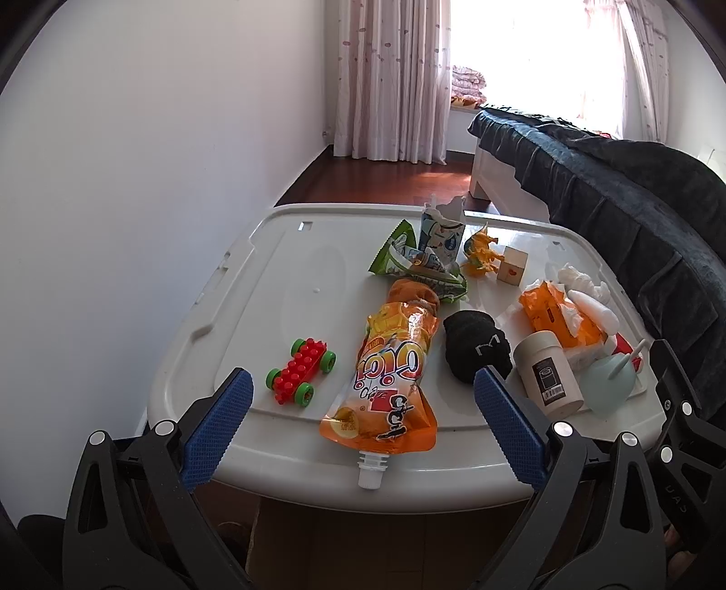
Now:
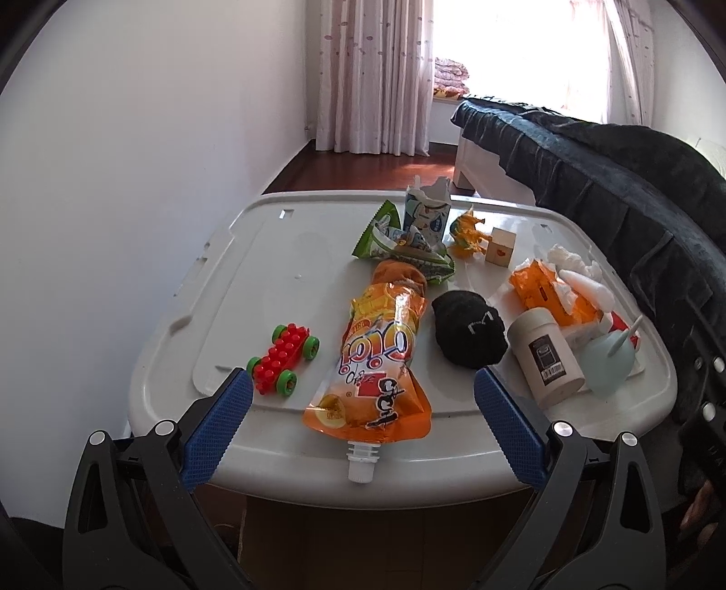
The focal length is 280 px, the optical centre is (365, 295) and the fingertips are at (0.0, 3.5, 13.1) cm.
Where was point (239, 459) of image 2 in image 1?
[254, 463]
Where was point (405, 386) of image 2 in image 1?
[415, 403]
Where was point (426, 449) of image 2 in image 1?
[432, 460]
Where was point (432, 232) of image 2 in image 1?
[447, 250]
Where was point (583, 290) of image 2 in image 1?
[590, 312]
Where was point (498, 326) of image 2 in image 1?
[505, 348]
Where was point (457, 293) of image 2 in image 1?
[468, 313]
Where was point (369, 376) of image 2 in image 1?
[381, 392]
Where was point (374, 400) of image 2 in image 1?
[385, 415]
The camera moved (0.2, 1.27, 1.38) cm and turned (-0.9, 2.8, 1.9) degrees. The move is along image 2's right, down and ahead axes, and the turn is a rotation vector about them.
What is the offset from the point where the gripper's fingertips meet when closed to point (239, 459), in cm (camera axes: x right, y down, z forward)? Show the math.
In image 1: (254, 463)
Lens distortion: too large to triangulate
Depth: about 15.6 cm
Right of the camera: about -8.8 cm
Down from the camera: about 11.5 cm
From the fingertips = (right, down, depth) - fingertips = (-8.8, 11.5, 15.6) - (0.0, 3.5, 13.1) = (-8.8, 8.0, 2.5) cm
Is that point where the fingertips would close? no
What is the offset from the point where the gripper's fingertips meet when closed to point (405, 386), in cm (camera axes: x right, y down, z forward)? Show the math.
In image 1: (415, 403)
Lens distortion: too large to triangulate
Depth: about 17.3 cm
Right of the camera: about 2.6 cm
Down from the camera: about 5.9 cm
From the fingertips = (right, down, depth) - fingertips = (2.6, 5.9, 17.3) - (0.0, 3.5, 13.1) = (2.6, 2.4, 4.2) cm
Is that point where the fingertips would close? no
